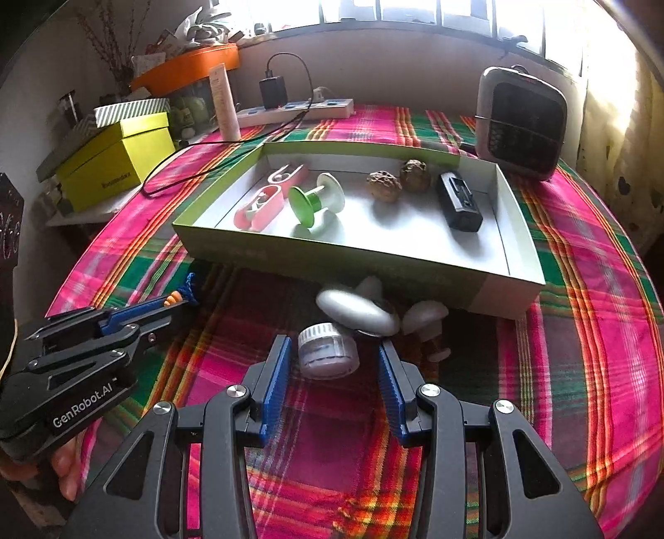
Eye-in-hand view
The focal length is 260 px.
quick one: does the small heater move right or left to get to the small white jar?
left
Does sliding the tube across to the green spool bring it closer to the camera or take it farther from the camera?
closer
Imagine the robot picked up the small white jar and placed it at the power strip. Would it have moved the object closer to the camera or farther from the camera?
farther
